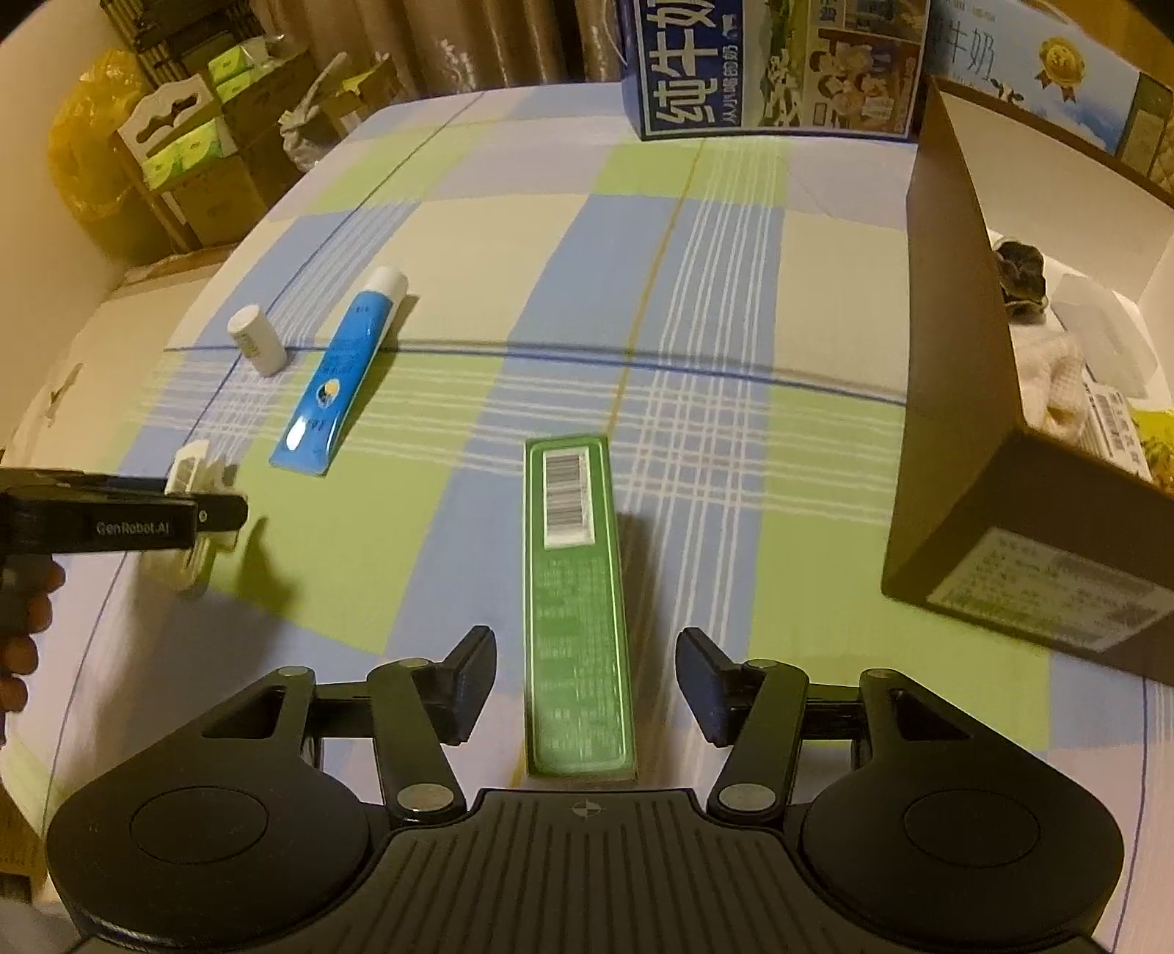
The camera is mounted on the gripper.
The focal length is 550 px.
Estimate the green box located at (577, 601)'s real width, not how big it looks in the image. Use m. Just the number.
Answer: 0.028
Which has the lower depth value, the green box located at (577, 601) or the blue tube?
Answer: green box
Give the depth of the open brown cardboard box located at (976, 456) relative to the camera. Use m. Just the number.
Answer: 0.129
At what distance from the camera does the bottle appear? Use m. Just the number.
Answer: 0.302
